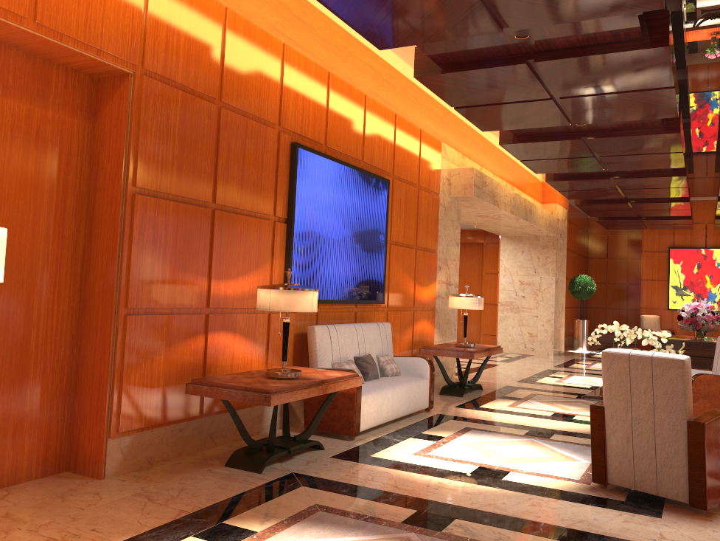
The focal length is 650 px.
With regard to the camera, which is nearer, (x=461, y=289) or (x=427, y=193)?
(x=427, y=193)

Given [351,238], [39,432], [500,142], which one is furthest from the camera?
[500,142]

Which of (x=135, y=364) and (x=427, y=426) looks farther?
(x=427, y=426)

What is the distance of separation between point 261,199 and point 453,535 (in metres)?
3.14

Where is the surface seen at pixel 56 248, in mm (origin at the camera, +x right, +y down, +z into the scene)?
(-1958, -143, 4210)

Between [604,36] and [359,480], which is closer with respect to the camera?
[359,480]

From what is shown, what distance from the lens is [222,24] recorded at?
5.01m

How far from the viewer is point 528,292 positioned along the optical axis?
15.3m

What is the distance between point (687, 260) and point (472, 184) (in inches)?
438

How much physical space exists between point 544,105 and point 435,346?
10.8 feet

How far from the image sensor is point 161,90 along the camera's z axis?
4469 millimetres

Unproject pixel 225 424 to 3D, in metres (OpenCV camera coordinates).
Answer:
(-1.08, 1.23, 5.26)

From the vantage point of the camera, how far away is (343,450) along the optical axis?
5.24 metres

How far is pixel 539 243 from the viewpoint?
598 inches

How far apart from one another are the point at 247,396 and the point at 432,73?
3419 millimetres

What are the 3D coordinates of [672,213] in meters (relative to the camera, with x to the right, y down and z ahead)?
(6.91, -1.26, 14.40)

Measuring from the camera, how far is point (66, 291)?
4.29m

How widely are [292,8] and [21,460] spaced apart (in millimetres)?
4257

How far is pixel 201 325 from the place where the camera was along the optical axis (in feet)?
16.1

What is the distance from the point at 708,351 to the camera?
33.0 ft

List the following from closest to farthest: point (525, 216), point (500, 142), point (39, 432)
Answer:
point (39, 432) < point (500, 142) < point (525, 216)

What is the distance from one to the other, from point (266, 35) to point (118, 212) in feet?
7.21

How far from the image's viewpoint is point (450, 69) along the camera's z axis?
588cm
